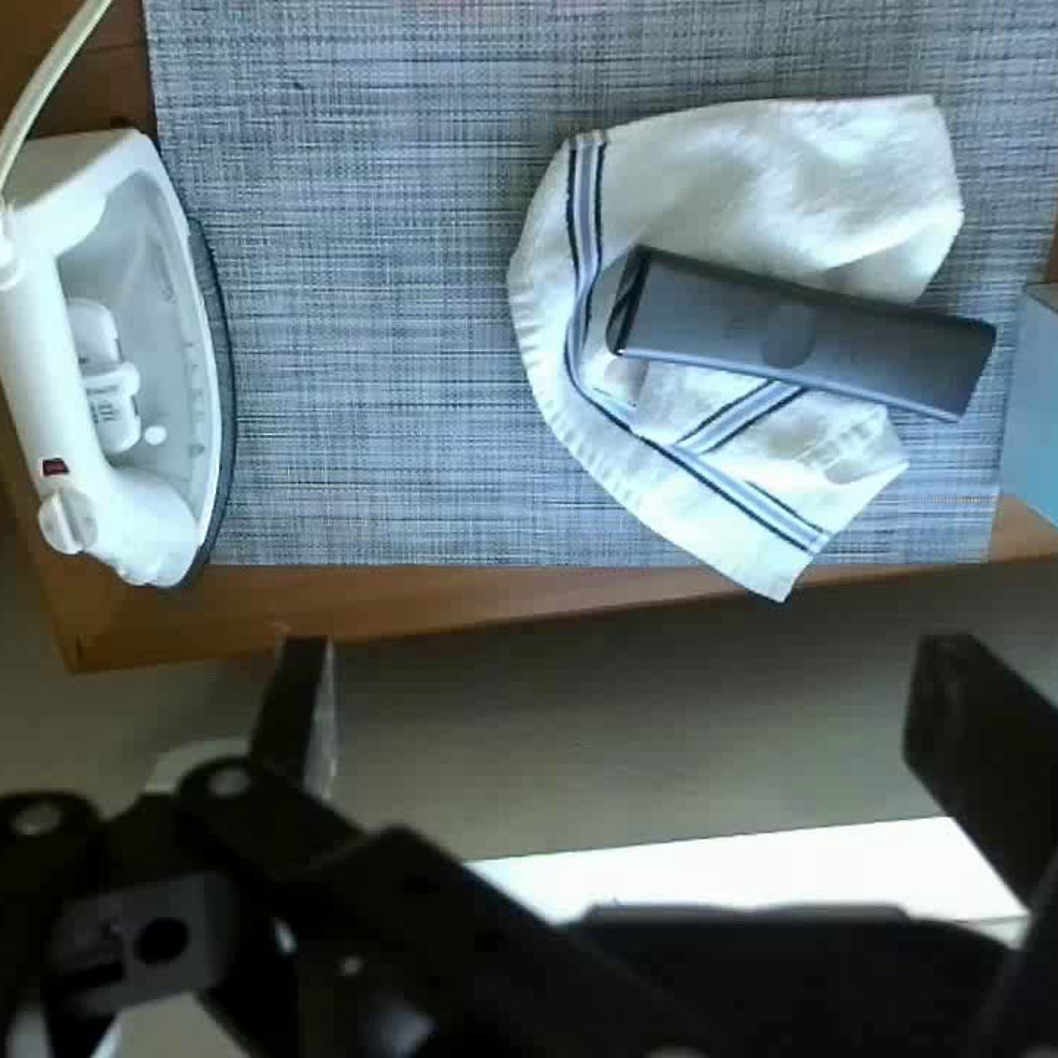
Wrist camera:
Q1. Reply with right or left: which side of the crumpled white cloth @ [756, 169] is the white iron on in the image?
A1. left

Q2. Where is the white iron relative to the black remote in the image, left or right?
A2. left

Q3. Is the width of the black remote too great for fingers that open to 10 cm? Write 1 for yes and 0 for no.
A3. 0

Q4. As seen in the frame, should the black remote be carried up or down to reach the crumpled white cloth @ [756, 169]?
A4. up

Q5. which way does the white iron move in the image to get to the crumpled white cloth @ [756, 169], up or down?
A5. up

